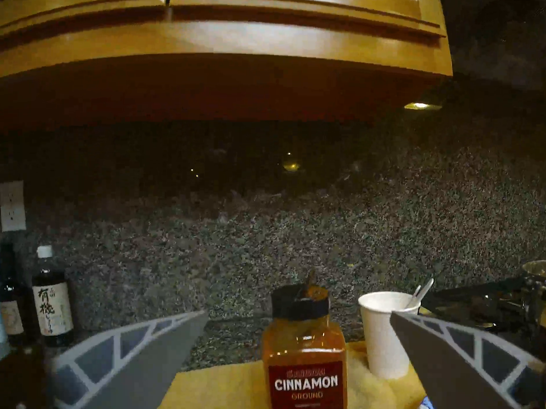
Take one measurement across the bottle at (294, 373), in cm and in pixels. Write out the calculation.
Physical span ≈ 6.9 cm
Opposite edges: (265, 376), (346, 369)
Span in the image = sqrt((346 - 265)^2 + (376 - 369)^2) = 81 px
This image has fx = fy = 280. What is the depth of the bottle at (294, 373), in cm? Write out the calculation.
Depth = focal length * physical span / span in the image = 280 * 6.9 / 81 = 23.9 cm
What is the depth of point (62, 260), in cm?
56.1
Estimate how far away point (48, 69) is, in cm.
30.4
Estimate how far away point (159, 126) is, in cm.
58.5
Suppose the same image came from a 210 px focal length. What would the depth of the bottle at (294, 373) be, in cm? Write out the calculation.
Depth = focal length * physical span / span in the image = 210 * 6.9 / 81 = 17.9 cm
